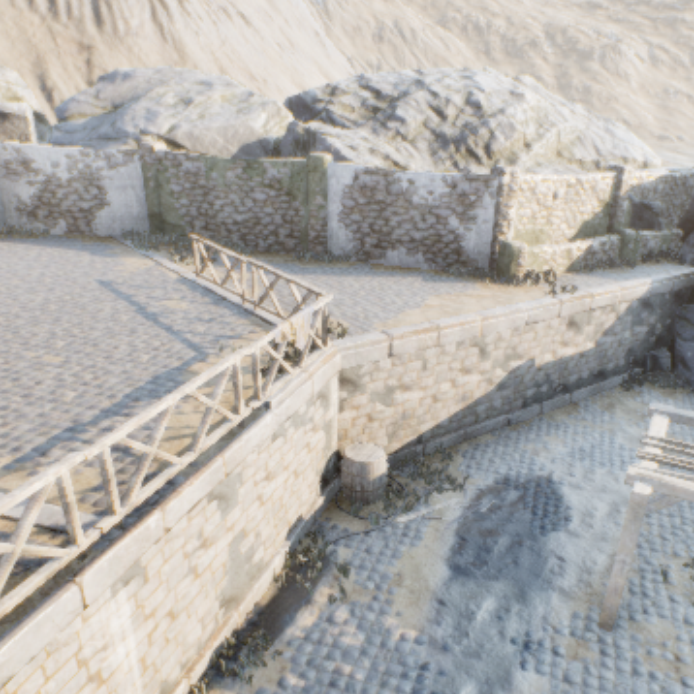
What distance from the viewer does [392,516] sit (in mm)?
13091

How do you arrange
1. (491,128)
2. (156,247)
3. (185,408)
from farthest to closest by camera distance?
1. (491,128)
2. (156,247)
3. (185,408)

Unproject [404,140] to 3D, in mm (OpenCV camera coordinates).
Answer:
(2500, -8309, 26721)

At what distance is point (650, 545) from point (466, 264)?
35.9 feet

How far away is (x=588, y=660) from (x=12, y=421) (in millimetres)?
9911

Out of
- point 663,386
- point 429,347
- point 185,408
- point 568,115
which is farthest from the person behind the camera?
point 568,115

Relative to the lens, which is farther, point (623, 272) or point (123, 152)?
point (123, 152)

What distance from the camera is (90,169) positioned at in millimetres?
23870

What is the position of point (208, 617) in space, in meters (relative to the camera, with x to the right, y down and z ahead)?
(-2.11, 4.18, 9.32)

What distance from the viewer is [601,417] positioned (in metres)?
17.8

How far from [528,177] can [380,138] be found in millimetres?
7813

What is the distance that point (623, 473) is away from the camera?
1474cm

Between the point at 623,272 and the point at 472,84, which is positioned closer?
the point at 623,272

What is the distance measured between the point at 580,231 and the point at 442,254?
5.53 meters

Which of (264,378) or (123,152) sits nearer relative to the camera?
(264,378)

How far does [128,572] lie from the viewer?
7433 millimetres

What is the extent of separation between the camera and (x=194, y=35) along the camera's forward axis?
51.7 meters

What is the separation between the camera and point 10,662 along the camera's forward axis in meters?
5.75

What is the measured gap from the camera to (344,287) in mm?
18256

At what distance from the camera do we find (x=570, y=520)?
12.9 metres

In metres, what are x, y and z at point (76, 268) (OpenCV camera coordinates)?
(-7.91, -2.18, 19.74)

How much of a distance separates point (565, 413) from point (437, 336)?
5987 millimetres

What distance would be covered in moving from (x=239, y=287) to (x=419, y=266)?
6876 millimetres
